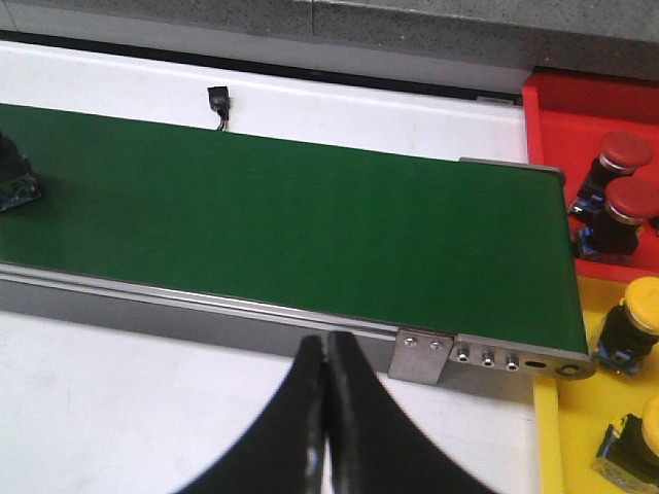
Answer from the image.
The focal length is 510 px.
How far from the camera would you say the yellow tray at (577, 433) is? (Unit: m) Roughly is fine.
0.33

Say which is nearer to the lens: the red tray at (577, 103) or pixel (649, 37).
pixel (649, 37)

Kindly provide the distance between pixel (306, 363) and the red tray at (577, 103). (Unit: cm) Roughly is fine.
51

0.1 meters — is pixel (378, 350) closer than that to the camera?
No.

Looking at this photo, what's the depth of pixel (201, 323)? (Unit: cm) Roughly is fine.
34

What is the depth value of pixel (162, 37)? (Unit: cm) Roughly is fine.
56

